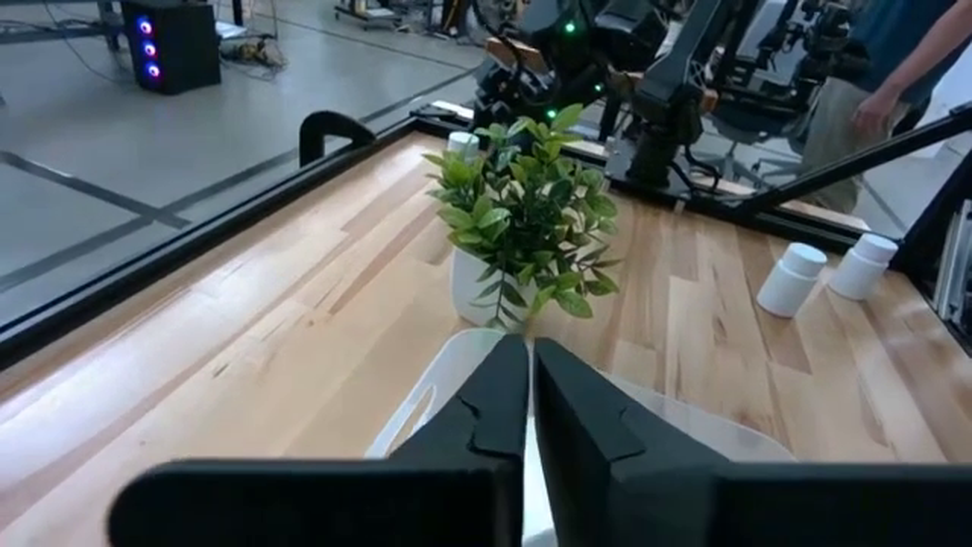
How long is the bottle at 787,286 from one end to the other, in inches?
3.0 inches, roughly.

